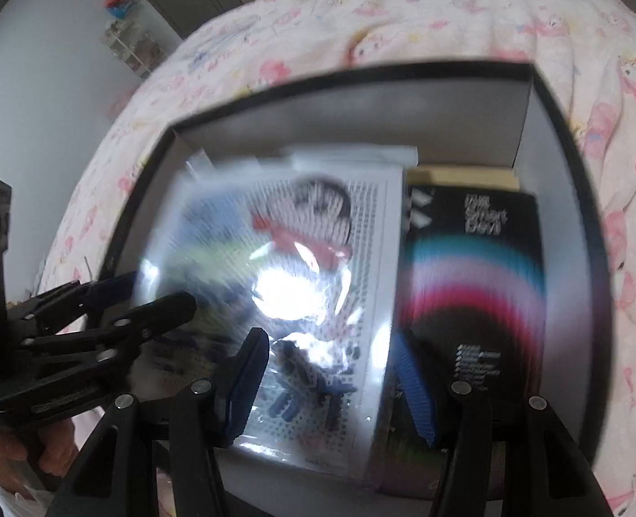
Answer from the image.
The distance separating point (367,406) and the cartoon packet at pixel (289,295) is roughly seven centimetres.
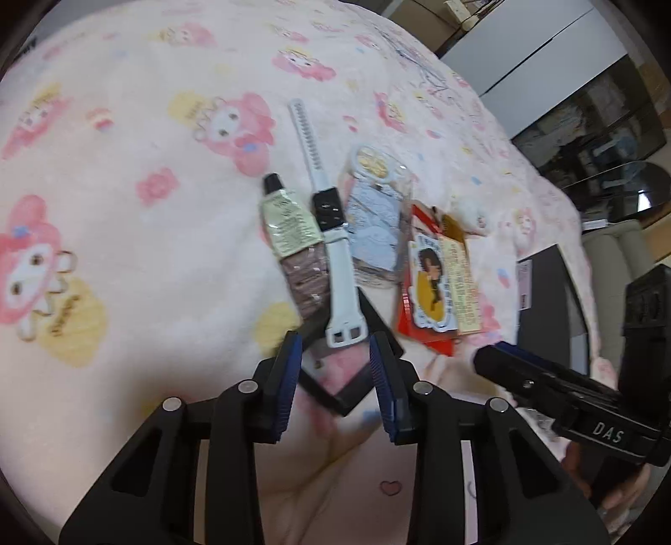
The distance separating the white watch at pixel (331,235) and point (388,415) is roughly fourteen centimetres.
